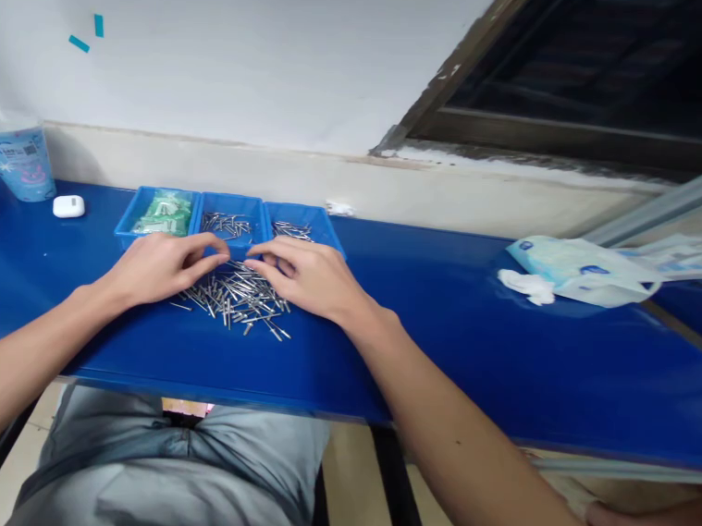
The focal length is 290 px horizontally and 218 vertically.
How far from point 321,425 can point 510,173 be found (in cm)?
60.4

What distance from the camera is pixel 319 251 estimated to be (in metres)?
0.302

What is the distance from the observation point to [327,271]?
29.6 cm

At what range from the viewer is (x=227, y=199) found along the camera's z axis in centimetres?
42.1

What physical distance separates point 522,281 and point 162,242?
512mm

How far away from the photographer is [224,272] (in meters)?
0.350

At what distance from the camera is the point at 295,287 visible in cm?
30.3

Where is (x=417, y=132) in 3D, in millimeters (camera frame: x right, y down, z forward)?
(97, -270, 534)

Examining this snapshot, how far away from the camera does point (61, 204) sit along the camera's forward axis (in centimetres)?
28.8

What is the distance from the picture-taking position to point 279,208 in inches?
17.69

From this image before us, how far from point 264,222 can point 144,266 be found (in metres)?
0.200

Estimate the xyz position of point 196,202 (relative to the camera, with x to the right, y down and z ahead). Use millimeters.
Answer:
(-200, -113, 369)

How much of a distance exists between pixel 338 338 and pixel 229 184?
1.162ft

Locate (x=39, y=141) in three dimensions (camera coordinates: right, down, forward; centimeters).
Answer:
(-37.1, -20.7, 23.5)

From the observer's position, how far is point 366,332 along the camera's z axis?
1.018ft

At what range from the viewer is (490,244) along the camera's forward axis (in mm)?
680
